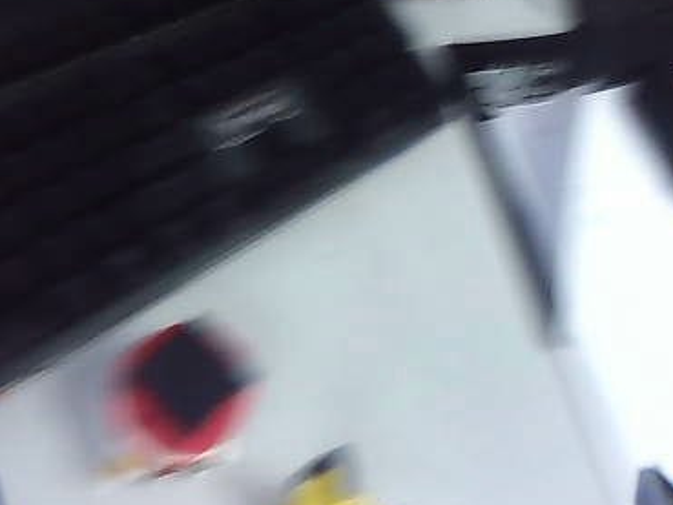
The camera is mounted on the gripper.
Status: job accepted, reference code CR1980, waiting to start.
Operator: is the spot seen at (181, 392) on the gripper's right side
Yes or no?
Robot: no
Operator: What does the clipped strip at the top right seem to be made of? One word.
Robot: Metal
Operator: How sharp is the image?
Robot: Very blurry
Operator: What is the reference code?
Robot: The reference code is CR1980.
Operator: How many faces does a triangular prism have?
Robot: Five faces
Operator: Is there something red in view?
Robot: Yes, at the lower left.
